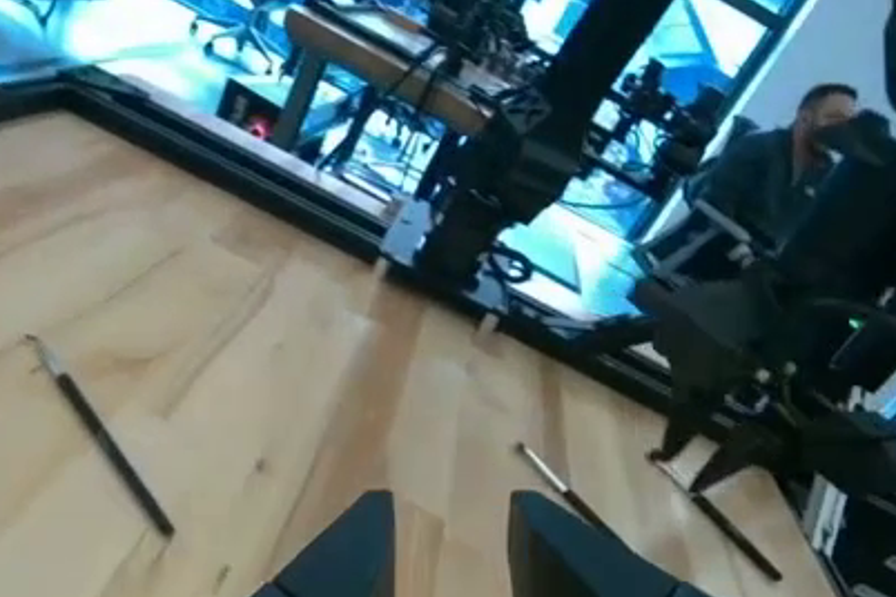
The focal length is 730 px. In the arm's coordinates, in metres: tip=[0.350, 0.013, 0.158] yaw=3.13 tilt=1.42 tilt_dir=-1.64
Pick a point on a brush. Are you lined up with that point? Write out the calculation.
Brush: pixel (108, 448)
Where the gripper would land if it went straight down: below the image
Offset right in the image ≈ -0.087 m
Offset up in the image ≈ 0.190 m
Image right, in the arm's axes = (cos(yaw), sin(yaw)) = (cos(3.13), sin(3.13)) = (-1.000, 0.012)
Image up, in the arm's axes = (-sin(yaw), cos(yaw)) = (-0.012, -1.000)
Move = offset right × image right + offset up × image up = -0.087 × (-1.000, 0.012) + 0.190 × (-0.012, -1.000) = (0.085, -0.191) m
Target = tip + move = (0.350, 0.013) + (0.085, -0.191) = (0.435, -0.178) m
Length of the move = √(0.085² + (-0.191)²) = 0.209 m
Lined up (within 0.02 m)? 0.209 ≥ 0.02, so no
